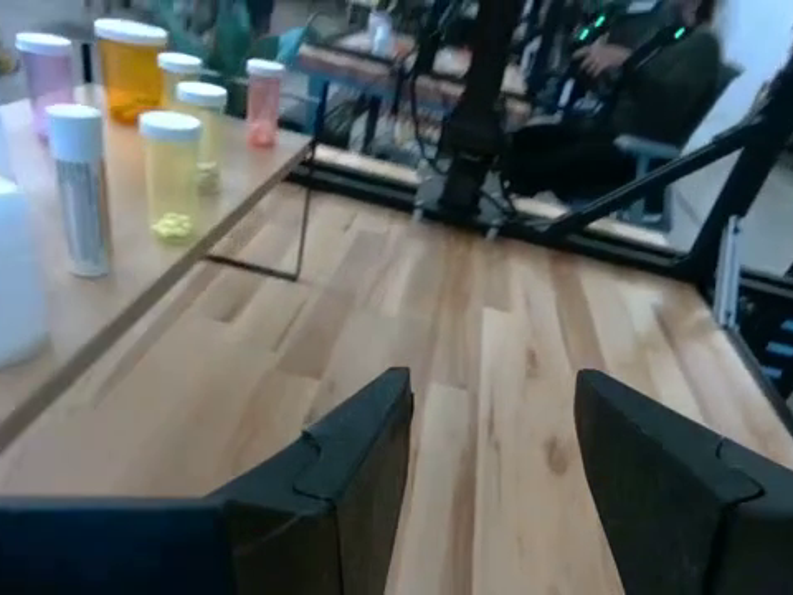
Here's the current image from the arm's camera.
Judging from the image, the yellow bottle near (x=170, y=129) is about sixty-four millimetres long.
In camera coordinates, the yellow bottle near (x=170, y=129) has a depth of two hundred fifty-seven millimetres.
